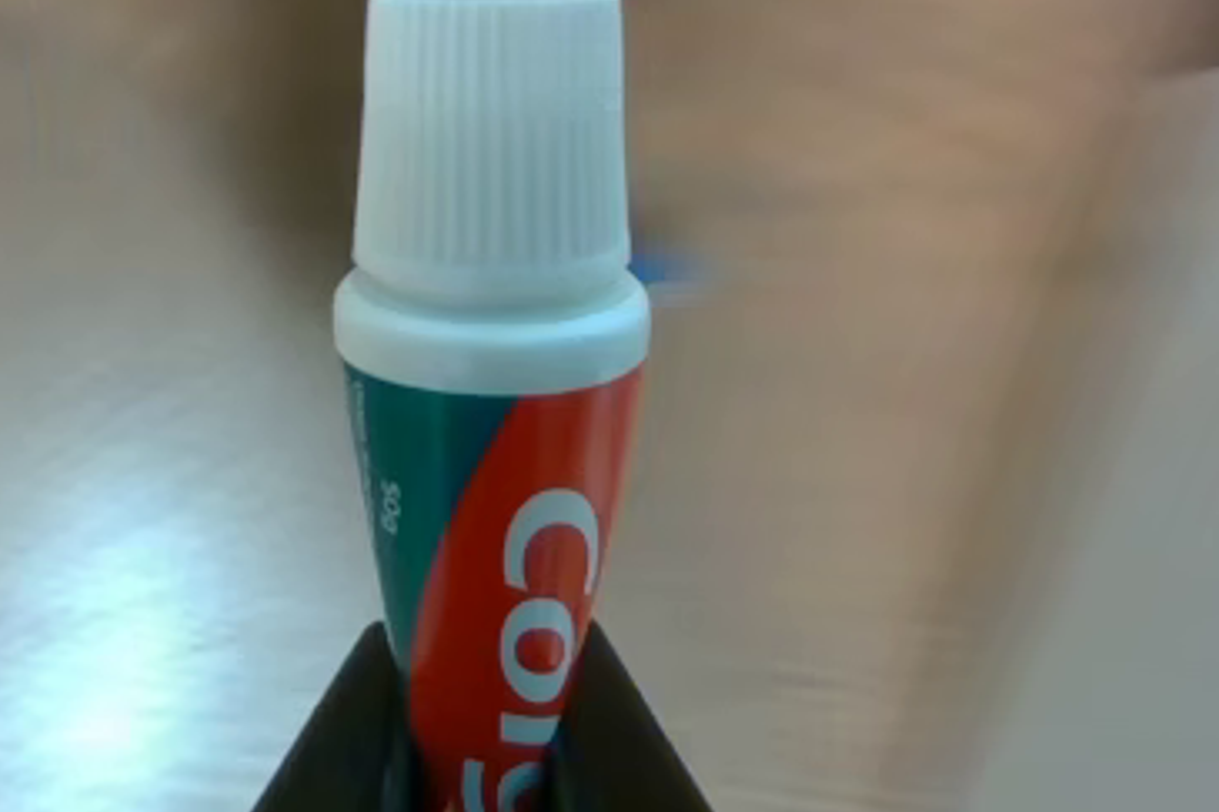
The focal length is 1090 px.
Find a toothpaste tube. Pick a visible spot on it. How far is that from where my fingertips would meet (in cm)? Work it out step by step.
Where the fingertips would meet: at (447, 681), depth: about 9.5 cm
Toothpaste tube: at (492, 309), depth: about 6.2 cm
Forward = object depth - fingertip depth = 6.2 - 9.5 = -3.3 cm
Right of the fingertips: about 0.3 cm
Down from the fingertips: about -3.3 cm
Total distance = sqrt(forward^2 + right^2 + down^2) = sqrt((-3.3)^2 + 0.3^2 + (-3.3)^2) = 4.7 cm
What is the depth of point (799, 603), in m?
0.228
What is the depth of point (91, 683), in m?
0.206
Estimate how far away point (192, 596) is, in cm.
20.7
